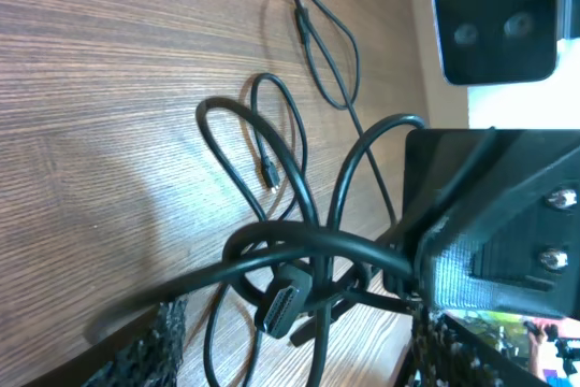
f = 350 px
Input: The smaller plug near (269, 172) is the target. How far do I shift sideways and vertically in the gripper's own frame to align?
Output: 0.032 m left and 0.050 m down
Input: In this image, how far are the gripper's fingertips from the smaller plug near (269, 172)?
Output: 0.232 m
